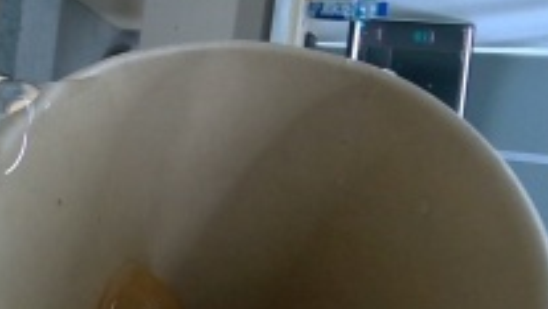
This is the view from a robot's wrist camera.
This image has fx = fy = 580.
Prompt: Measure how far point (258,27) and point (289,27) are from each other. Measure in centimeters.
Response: 8 cm

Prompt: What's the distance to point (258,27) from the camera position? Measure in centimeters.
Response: 149 cm

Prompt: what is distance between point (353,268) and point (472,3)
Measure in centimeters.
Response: 170 cm

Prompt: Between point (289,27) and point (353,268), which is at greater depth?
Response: point (289,27)

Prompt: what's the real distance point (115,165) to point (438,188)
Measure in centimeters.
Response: 5 cm

